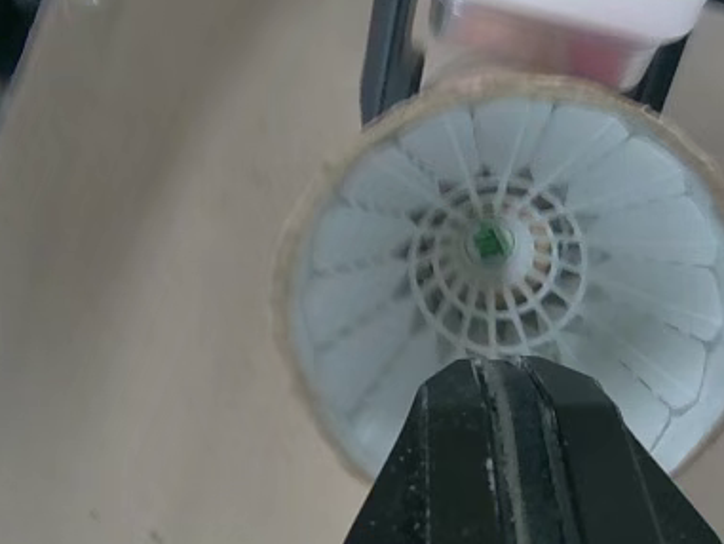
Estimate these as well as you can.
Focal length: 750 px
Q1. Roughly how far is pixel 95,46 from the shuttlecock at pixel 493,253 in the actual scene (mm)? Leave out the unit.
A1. 185

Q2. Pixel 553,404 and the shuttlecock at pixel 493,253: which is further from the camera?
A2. shuttlecock at pixel 493,253

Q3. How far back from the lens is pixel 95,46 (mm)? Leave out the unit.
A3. 272

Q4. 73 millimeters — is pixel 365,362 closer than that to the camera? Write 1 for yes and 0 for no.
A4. 0

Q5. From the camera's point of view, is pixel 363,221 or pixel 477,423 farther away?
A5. pixel 363,221

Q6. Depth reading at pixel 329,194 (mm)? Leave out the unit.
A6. 118

